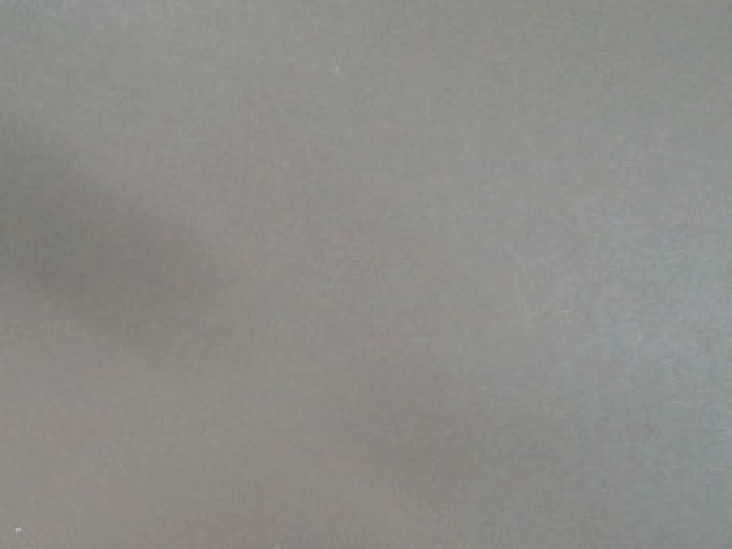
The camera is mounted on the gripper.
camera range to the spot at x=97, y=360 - 31.7 cm
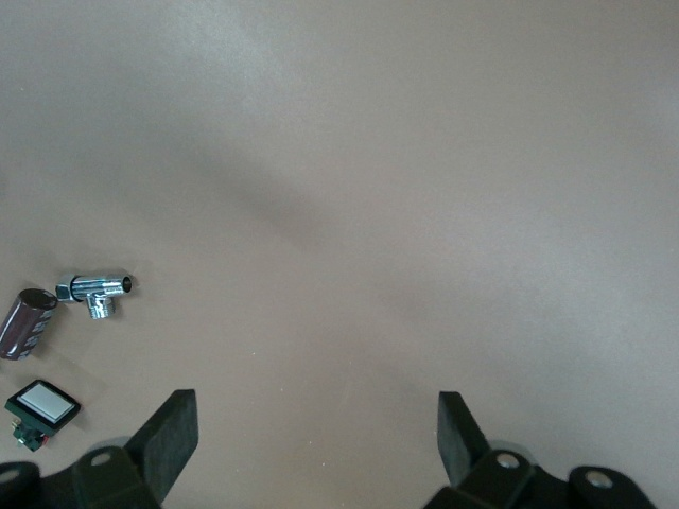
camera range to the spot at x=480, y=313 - 35.3 cm
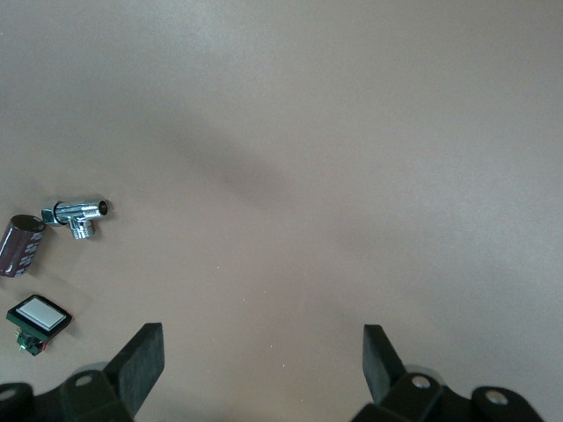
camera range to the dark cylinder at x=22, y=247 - 33.8 cm
